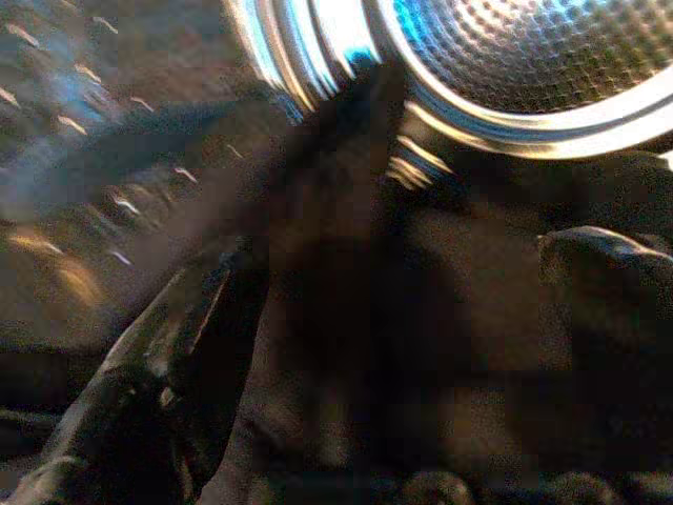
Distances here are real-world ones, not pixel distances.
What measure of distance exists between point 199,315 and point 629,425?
7.4cm

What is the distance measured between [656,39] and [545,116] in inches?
3.84

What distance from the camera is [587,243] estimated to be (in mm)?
85

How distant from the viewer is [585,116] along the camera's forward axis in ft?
1.28

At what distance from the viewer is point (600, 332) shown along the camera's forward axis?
0.264 ft

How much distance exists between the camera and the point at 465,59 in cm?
44.2

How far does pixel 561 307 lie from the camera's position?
0.09 m

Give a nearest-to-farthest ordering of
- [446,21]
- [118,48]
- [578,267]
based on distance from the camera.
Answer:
1. [578,267]
2. [118,48]
3. [446,21]

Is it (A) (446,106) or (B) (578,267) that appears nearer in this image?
(B) (578,267)

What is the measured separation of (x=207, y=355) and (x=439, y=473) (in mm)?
37

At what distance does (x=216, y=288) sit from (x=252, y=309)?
0.02 meters

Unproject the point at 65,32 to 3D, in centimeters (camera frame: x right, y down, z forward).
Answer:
(-18.7, -14.8, 29.2)

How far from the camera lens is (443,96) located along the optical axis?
449 millimetres

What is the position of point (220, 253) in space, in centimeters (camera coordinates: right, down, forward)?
(-2.2, 0.1, 8.1)

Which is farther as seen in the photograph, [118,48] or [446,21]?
[446,21]

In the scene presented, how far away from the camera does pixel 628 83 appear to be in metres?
0.37

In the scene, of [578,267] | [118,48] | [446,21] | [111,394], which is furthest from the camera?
[446,21]

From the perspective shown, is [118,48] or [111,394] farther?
[118,48]

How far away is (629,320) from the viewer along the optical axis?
0.240 feet

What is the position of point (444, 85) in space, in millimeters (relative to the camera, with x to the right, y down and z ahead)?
(113, -171, 450)

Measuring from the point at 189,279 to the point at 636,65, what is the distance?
0.44 metres

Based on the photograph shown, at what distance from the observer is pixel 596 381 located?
0.08 metres
